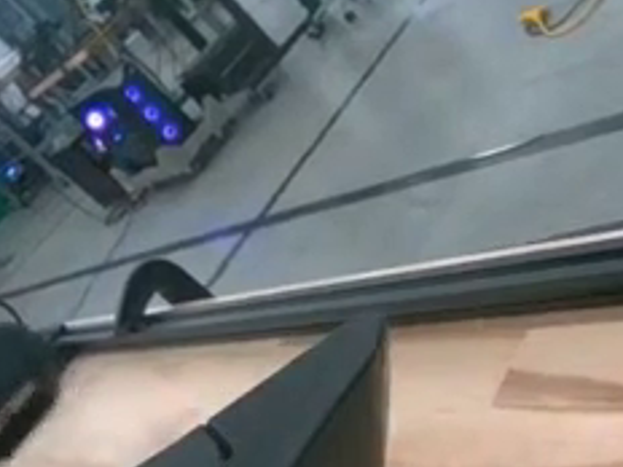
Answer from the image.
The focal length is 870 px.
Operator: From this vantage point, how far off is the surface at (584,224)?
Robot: 6.0 ft
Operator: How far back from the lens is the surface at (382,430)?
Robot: 0.3 ft
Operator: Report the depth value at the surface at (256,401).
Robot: 0.3 ft
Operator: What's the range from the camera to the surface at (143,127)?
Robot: 13.8 ft
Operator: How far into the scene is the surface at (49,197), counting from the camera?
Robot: 16.2 ft
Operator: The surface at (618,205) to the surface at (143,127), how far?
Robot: 9.3 ft
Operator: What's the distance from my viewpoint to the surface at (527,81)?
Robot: 8.4 ft
